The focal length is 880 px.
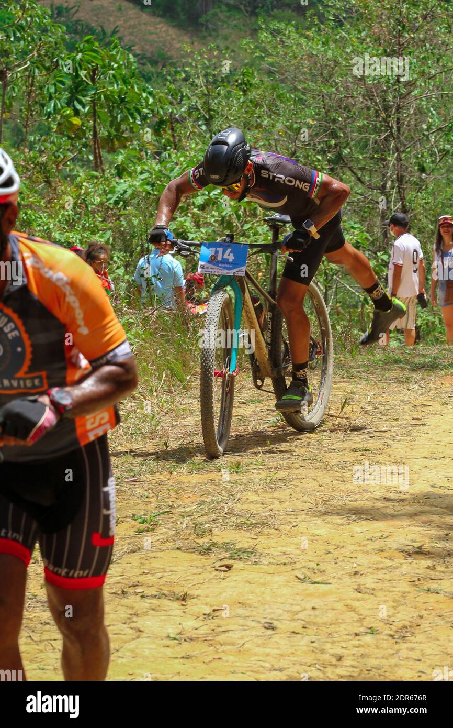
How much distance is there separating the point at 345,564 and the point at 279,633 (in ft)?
2.50

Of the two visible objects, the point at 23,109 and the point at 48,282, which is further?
the point at 23,109

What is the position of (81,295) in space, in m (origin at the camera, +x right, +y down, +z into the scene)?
(-0.37, -0.18, 2.27)

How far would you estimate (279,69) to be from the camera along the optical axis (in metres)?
16.2

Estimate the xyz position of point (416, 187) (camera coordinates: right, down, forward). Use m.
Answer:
(3.19, -2.96, 14.78)

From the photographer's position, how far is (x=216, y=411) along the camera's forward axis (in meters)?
5.96

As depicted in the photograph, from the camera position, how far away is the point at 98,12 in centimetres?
6281

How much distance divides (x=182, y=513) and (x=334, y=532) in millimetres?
865

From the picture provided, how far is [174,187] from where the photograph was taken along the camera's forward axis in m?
6.03

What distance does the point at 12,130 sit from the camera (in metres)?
40.2

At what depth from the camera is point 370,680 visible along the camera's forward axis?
2939 mm

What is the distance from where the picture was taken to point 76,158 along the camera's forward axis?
1212 inches

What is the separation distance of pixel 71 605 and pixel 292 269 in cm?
402

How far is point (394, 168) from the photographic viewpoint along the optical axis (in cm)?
1446

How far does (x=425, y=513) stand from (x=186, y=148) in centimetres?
846

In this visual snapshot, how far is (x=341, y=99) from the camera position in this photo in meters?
14.6

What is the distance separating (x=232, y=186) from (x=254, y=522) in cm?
222

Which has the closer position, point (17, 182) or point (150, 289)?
point (17, 182)

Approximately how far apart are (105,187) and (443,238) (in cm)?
421

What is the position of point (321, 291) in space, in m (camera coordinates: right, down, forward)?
(1.38, -1.05, 12.81)
